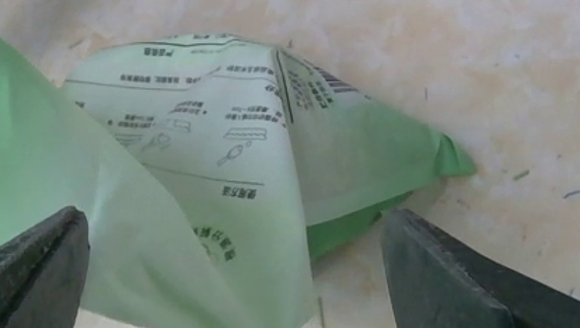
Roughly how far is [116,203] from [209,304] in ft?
0.14

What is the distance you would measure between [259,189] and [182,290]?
0.07m

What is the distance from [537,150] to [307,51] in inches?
6.43

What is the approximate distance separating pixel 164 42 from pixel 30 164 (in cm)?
16.4

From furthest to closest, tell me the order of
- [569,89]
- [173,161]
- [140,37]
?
[140,37]
[569,89]
[173,161]

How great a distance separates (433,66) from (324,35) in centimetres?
8.1

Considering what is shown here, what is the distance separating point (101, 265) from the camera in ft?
0.53

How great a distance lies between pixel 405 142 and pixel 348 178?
0.05 m

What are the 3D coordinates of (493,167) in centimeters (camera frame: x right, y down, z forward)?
(11.4, 0.2, 34.7)

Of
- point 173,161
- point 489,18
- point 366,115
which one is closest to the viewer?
point 173,161

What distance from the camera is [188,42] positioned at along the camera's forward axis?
1.036 feet

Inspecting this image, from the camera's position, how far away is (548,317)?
0.08m

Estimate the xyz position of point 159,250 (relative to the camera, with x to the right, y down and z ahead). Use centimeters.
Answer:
(-3.8, 2.5, 17.3)

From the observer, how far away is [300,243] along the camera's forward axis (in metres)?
0.22

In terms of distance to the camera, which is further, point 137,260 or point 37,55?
point 37,55

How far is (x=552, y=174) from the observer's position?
0.33 metres

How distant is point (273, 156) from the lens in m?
0.24

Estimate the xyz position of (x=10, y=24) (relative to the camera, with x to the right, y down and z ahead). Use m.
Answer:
(-0.269, -0.134, 0.561)

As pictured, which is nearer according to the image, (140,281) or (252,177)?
(140,281)

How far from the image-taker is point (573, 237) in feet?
1.05

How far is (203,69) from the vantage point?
0.992 feet

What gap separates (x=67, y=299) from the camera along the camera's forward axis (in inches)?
5.16

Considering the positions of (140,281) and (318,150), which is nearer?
(140,281)
